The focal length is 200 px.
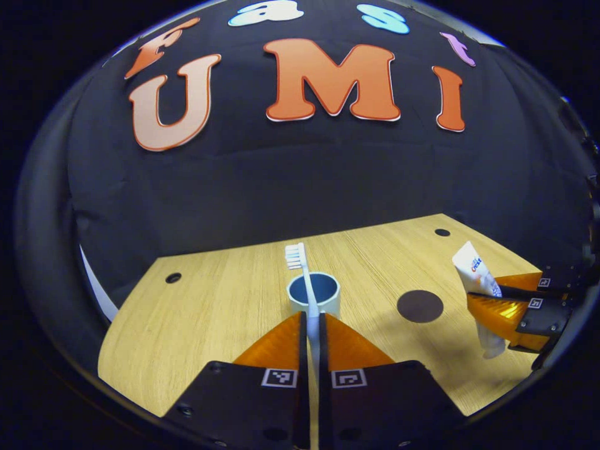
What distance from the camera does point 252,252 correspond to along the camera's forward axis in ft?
1.993

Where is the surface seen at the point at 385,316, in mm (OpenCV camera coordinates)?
(160, 197, 316)

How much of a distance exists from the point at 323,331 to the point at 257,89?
1.821 feet

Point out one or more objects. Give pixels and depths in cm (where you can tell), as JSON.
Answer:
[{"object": "toothbrush", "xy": [309, 287]}, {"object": "tube", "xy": [478, 282]}, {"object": "coaster", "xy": [420, 306], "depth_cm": 31.4}]

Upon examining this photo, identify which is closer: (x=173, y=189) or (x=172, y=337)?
(x=172, y=337)

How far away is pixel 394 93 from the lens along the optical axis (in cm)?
41.1

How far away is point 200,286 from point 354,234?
0.498m

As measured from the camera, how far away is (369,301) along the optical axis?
1.189ft

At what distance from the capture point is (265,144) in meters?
0.474

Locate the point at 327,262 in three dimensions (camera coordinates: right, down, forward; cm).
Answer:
(7.2, 11.3, 51.1)

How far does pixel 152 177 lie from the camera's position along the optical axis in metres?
0.463

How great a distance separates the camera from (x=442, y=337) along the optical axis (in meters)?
0.228

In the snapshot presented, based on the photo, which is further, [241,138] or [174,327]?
[241,138]

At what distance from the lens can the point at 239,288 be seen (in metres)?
0.451

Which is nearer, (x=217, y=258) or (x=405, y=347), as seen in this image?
(x=405, y=347)

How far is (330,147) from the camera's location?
0.498 m

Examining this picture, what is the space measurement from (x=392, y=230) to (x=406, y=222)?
0.321ft

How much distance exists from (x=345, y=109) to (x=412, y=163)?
0.296m
